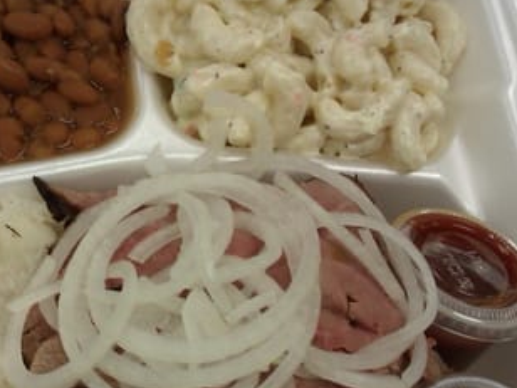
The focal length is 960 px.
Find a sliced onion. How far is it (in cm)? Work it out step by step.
Location: (215, 301)
Edge pixels: (7, 331), (430, 274)
Size in pixels = √((430 - 7)² + (331 - 274)²) = 427 px
Physical size ≈ 10.5 cm
Depth = focal length × physical size / size in pixels = 960 × 10.5 / 427 = 23.6 cm
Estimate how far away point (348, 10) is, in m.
0.320
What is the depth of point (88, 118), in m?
0.317
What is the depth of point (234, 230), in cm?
25.1
